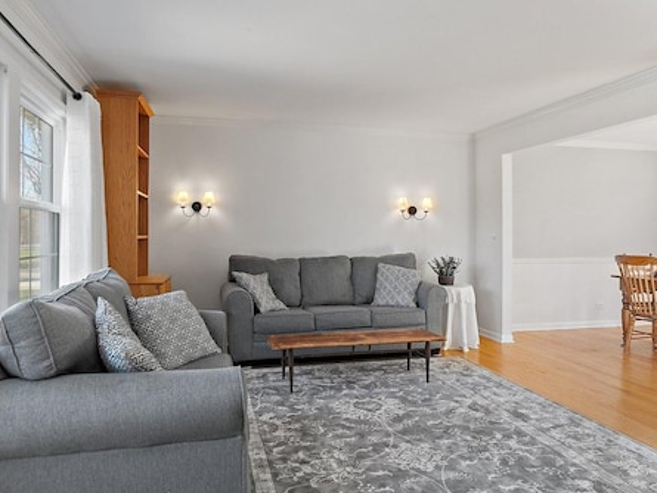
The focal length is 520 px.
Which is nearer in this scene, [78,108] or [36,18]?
[36,18]

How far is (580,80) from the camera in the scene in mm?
4064

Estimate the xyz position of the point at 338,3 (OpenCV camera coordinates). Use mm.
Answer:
(57, -1316, 2752)

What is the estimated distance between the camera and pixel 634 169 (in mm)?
6899

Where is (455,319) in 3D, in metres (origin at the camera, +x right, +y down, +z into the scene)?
(1.36, 0.78, 5.54)

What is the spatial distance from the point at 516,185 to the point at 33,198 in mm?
5317

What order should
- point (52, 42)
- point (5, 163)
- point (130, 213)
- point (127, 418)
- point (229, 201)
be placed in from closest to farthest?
point (127, 418), point (5, 163), point (52, 42), point (130, 213), point (229, 201)

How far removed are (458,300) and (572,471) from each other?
9.76 feet

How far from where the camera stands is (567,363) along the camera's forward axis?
481 cm

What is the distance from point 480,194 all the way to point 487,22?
3473 mm

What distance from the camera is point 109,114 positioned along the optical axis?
4318mm

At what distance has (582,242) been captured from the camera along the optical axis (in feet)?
22.1

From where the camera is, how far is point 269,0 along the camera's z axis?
273cm

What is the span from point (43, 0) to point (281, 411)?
111 inches

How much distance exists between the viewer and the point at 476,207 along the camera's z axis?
20.9 feet

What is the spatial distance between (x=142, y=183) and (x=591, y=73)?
4.05m

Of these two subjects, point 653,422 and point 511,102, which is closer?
point 653,422

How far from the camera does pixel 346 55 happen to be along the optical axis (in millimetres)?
3579

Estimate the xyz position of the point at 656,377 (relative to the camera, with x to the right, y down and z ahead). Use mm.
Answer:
(2768, 1100, 4359)

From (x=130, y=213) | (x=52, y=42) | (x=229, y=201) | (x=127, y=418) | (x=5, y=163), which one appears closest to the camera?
(x=127, y=418)

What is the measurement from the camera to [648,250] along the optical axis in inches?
276

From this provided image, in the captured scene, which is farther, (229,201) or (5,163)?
(229,201)

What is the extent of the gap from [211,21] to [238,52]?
0.54 m
